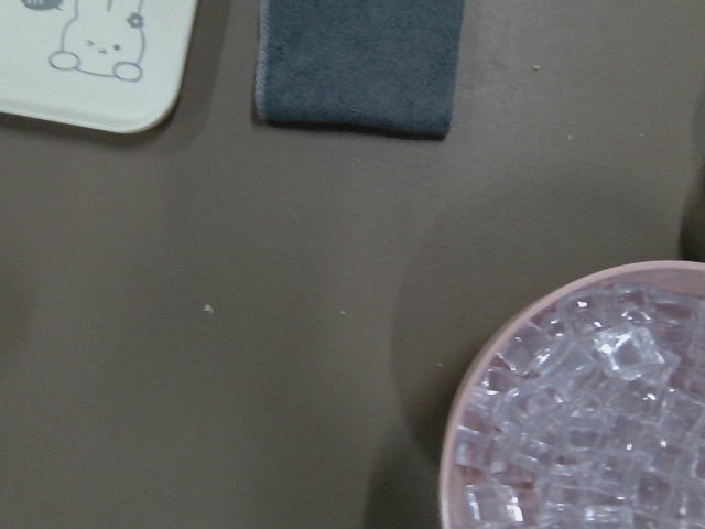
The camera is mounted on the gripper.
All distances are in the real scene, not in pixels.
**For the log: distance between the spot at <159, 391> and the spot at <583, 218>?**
0.29 metres

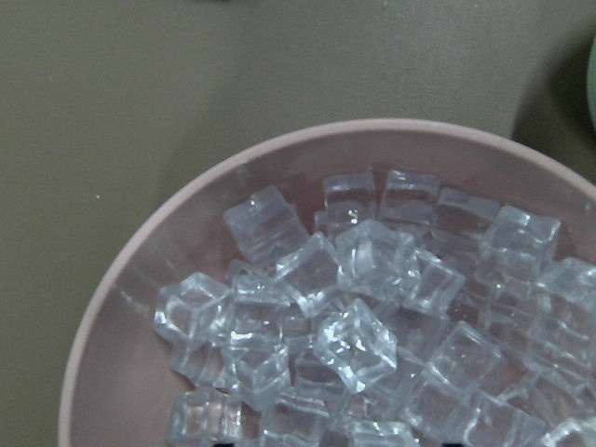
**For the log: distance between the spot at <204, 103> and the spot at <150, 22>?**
0.05 metres

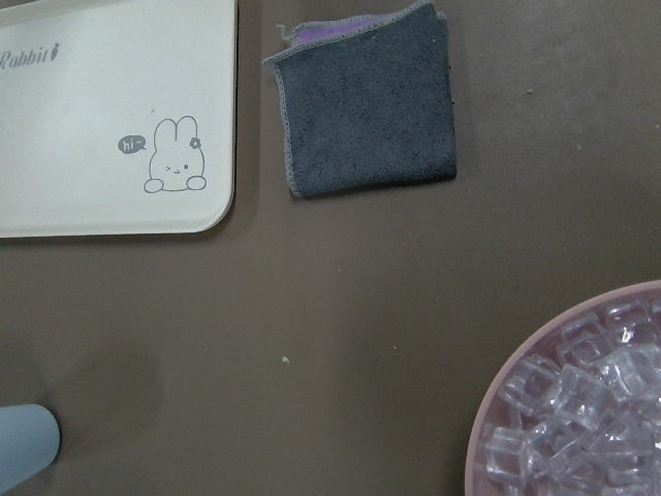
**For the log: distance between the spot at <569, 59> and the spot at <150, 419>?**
0.41 metres

